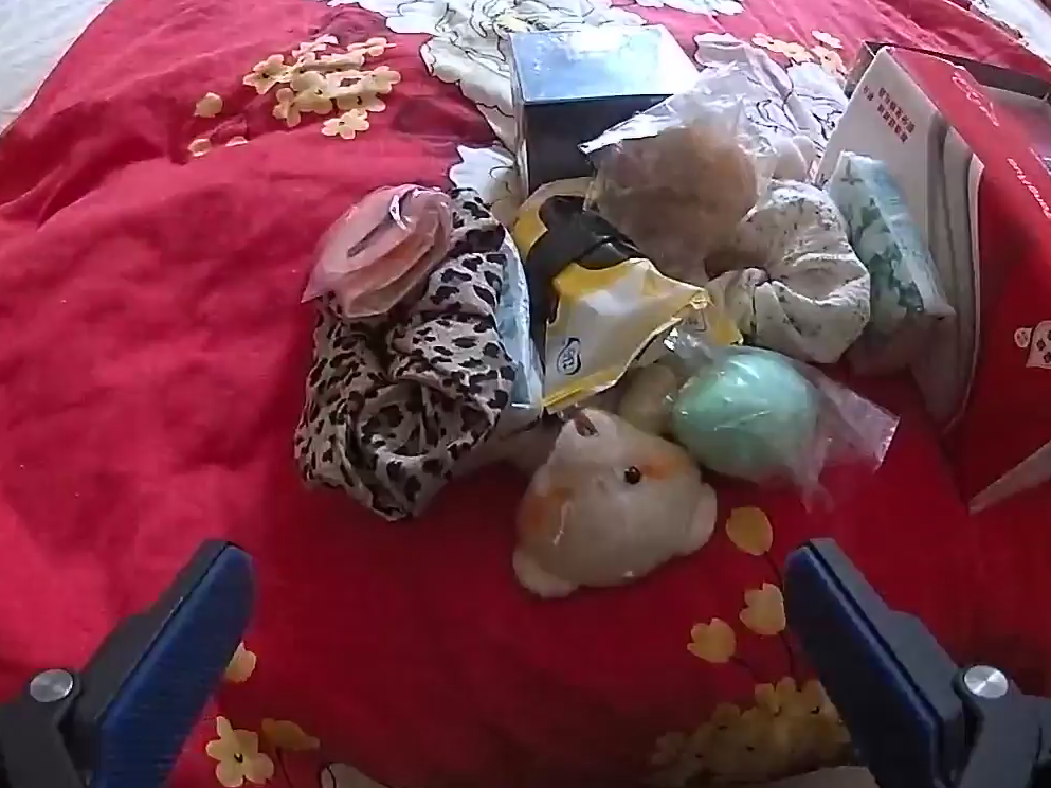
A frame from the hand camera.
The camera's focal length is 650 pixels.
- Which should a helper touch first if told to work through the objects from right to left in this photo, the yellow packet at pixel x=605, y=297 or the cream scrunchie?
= the cream scrunchie
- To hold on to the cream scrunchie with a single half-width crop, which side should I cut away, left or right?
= left
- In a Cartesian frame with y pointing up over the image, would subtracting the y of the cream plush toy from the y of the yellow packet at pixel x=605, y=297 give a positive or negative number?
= positive
